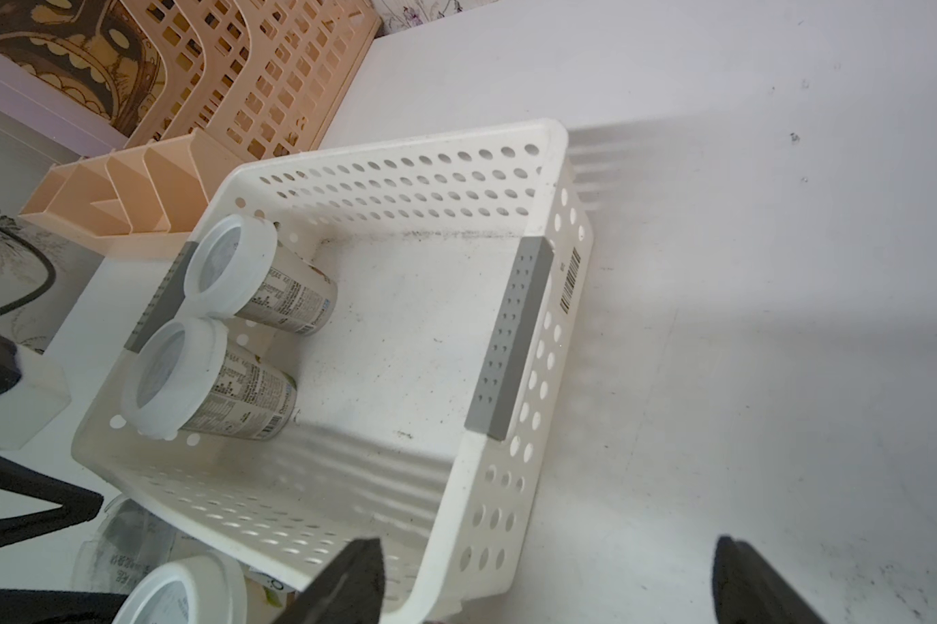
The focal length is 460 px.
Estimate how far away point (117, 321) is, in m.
0.521
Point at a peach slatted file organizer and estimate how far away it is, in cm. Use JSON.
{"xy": [122, 202], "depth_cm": 48.0}
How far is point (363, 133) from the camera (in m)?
0.473
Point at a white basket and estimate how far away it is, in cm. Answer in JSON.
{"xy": [422, 219], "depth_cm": 34.3}
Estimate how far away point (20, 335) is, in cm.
56.7
